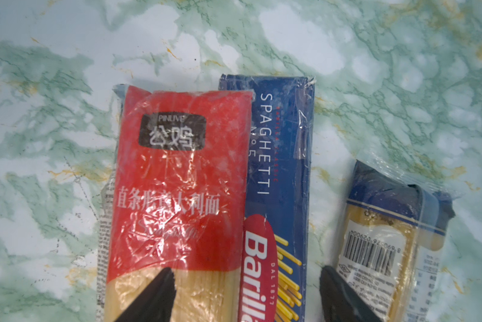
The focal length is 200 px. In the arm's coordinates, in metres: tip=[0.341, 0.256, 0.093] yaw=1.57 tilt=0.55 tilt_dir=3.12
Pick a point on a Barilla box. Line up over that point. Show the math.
Barilla box: pixel (273, 278)
Where the gripper would land: (242, 254)
Error right in the picture ≈ 0.021 m
Error up in the picture ≈ -0.020 m
Picture right, in the arm's axes = (cos(yaw), sin(yaw)) = (cos(1.57), sin(1.57)) = (0.001, 1.000)
Picture up, in the arm's axes = (-sin(yaw), cos(yaw)) = (-1.000, 0.001)
Move = error right * picture right + error up * picture up = 0.021 * (0.001, 1.000) + (-0.020) * (-1.000, 0.001) = (0.020, 0.021) m
Target = tip + move = (0.341, 0.256) + (0.020, 0.021) = (0.361, 0.277) m
Length of the move = sqrt(0.020^2 + 0.021^2) = 0.029 m
Lined up before the move (within 0.02 m)? 0.029 >= 0.02, so no
